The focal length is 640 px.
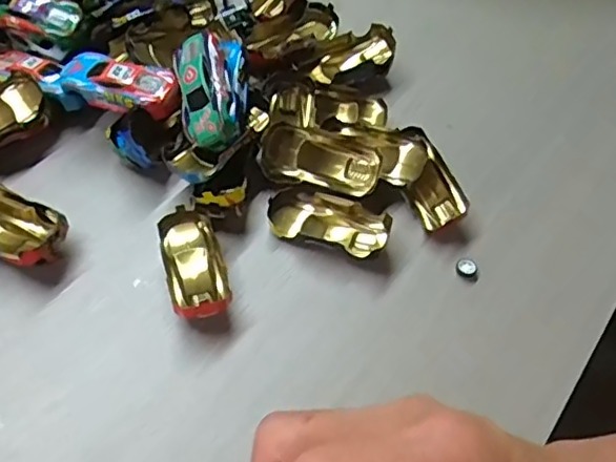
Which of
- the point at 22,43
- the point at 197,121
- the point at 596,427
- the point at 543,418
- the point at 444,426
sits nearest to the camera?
the point at 444,426

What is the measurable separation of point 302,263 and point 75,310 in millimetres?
114

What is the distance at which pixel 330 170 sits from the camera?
353mm

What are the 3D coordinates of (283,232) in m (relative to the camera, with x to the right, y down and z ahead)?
(-0.013, 0.001, 0.335)

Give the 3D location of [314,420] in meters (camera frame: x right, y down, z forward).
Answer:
(0.002, 0.060, 0.201)

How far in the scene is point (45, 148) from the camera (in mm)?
358

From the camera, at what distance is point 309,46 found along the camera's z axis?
396 mm

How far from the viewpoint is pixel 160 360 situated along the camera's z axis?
0.293 m

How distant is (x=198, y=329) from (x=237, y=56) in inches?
5.93

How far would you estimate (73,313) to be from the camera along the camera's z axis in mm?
306

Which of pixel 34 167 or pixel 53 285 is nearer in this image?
pixel 53 285

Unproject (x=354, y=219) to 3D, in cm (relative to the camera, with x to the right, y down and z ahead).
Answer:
(2.5, -0.6, 34.1)

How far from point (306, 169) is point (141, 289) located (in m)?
0.110

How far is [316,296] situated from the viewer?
12.37 inches

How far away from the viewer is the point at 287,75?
365 mm

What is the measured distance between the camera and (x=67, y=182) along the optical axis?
34.6 cm

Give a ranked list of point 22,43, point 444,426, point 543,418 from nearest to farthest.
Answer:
point 444,426, point 543,418, point 22,43

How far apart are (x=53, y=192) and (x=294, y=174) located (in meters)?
0.131

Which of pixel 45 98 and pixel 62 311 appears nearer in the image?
pixel 62 311

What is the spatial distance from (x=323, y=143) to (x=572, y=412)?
1.059 metres

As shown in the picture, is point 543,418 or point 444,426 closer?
point 444,426

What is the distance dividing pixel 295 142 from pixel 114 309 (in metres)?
0.131

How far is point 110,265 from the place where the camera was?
1.055ft
